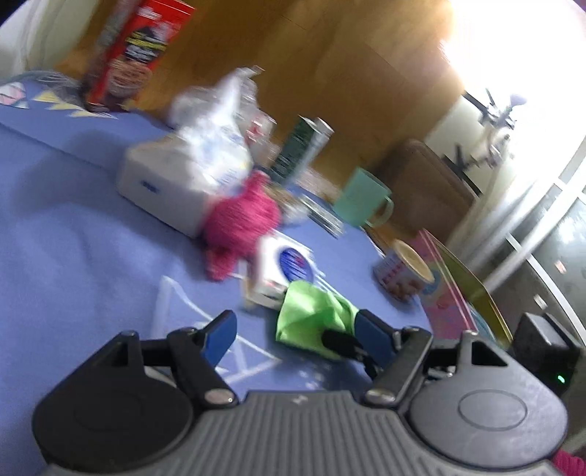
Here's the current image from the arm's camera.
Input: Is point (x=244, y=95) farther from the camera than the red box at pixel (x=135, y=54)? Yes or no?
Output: Yes
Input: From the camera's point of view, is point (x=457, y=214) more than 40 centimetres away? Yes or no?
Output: Yes
